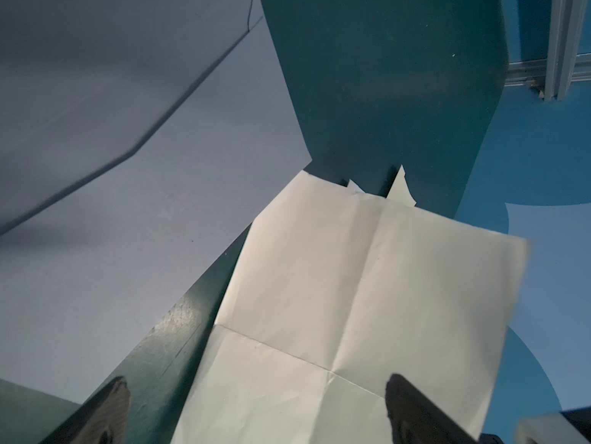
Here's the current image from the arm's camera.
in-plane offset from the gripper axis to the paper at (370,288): Right: 0.081 m / down: 0.030 m
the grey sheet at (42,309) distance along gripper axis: 0.033 m
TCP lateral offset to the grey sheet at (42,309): Left: 0.105 m
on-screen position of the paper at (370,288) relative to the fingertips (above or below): Above
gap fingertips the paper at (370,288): 0.122 m
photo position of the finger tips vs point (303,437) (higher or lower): Higher
